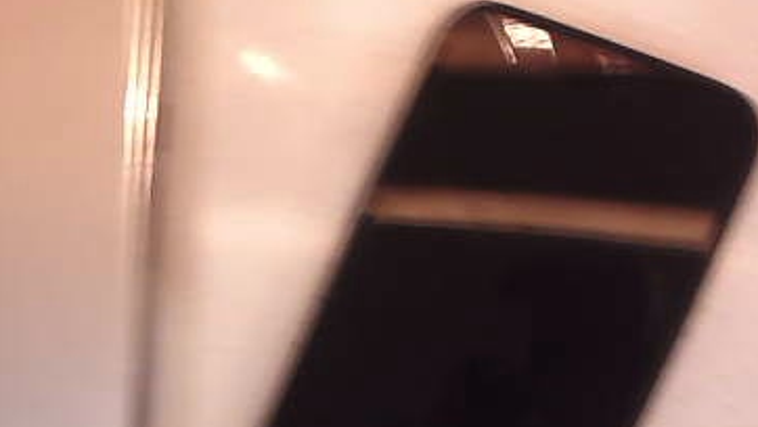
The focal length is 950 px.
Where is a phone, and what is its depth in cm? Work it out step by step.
Position in the image: (549, 201)
Opposite edges: (331, 281), (635, 422)
Span in the image = sqrt((635 - 331)**2 + (422 - 281)**2) = 335 px
Real span ~ 8.0 cm
Depth = focal length * real span / span in the image = 950 * 8.0 / 335 = 22.7 cm
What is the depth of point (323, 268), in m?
0.258
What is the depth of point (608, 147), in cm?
22.9
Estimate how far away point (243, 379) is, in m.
0.261
